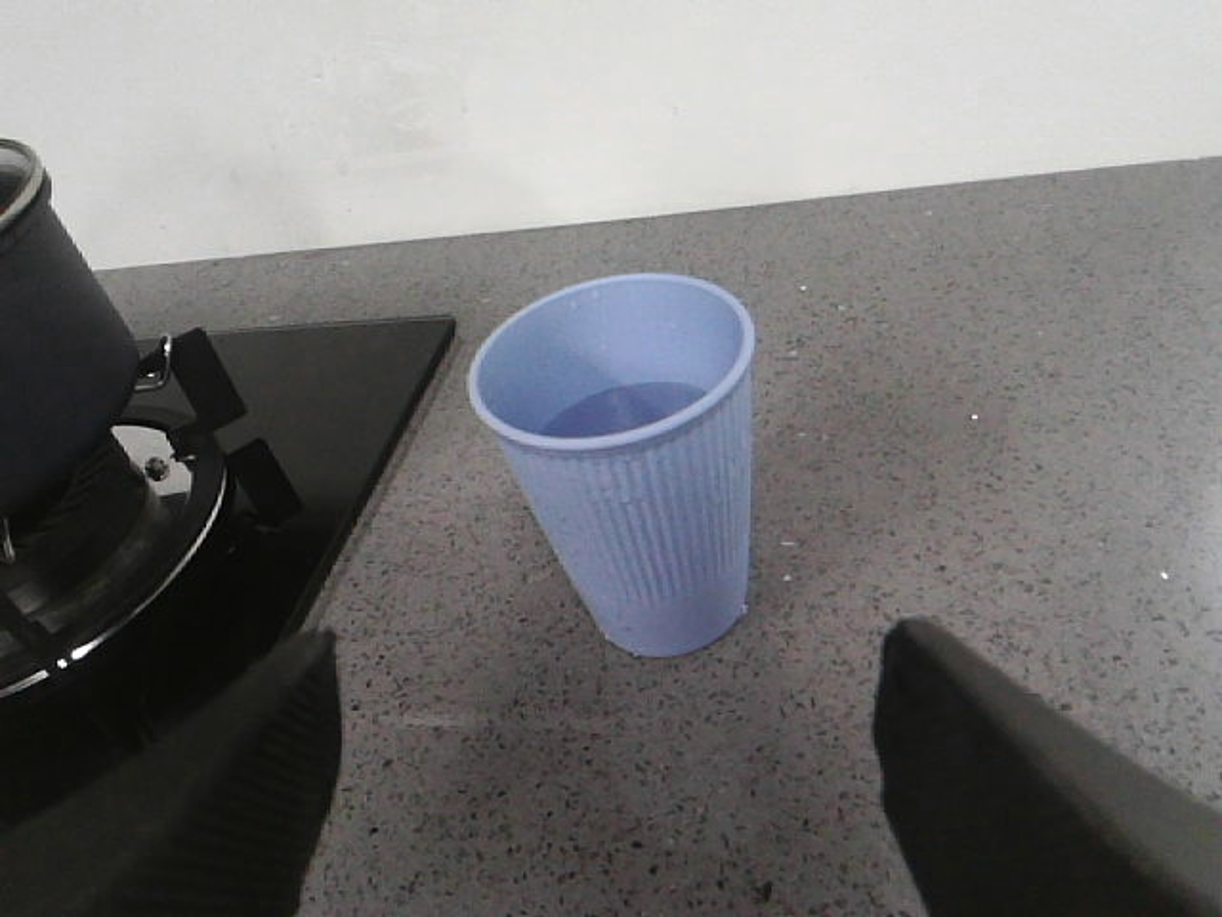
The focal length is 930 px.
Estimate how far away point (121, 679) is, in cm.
34.8
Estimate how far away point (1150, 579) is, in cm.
29.9
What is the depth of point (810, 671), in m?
0.30
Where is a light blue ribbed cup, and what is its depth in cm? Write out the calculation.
Location: (613, 390)
Endpoints: (606, 636), (612, 277)
Size in pixels = √((612 - 606)² + (636 - 277)²) = 359 px
Physical size ≈ 11.8 cm
Depth = focal length · physical size / size in pixels = 930 · 11.8 / 359 = 30.6 cm
